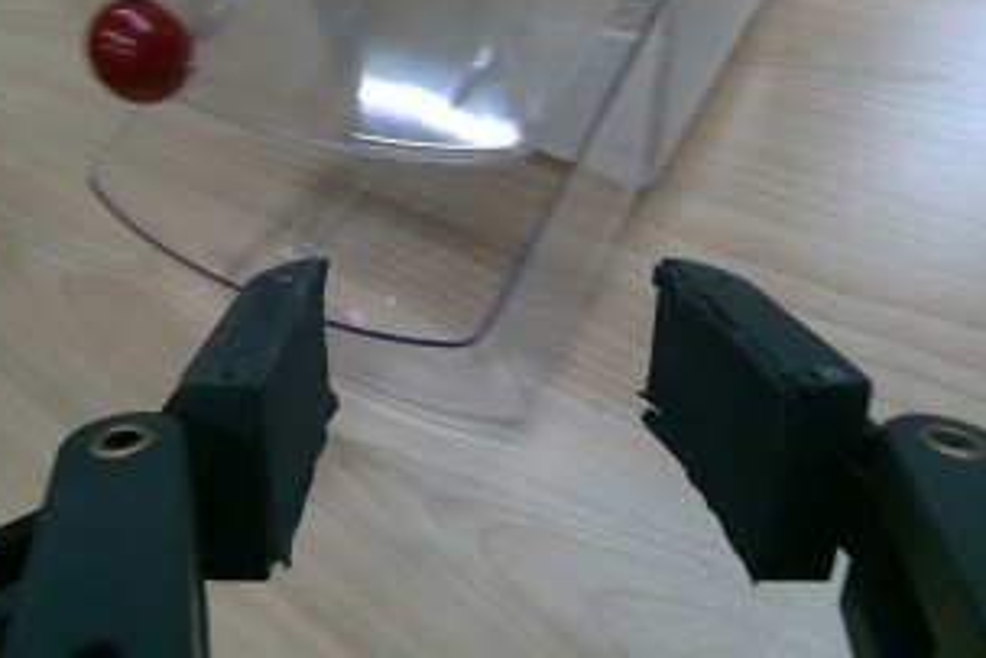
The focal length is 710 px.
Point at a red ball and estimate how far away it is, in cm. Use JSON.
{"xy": [134, 40], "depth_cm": 11.0}
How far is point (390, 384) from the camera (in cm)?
20.1
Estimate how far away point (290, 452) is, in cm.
7.8
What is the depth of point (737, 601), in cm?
15.3
